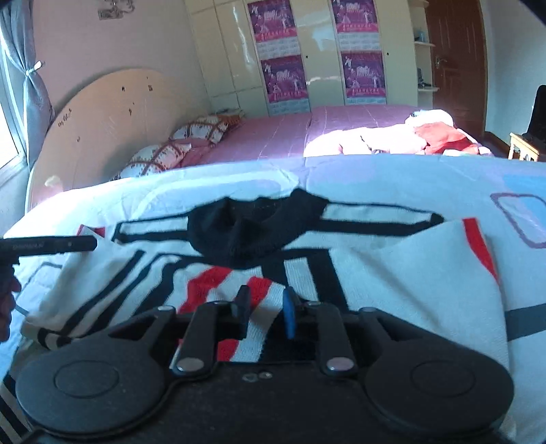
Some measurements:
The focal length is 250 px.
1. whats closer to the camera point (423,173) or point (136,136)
Point (423,173)
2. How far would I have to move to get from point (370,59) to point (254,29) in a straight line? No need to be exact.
112 cm
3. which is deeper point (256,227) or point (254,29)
Point (254,29)
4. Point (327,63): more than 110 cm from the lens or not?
Yep
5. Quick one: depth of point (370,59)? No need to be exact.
181 cm
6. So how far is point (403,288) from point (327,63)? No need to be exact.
245 cm
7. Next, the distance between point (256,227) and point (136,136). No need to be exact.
151 cm
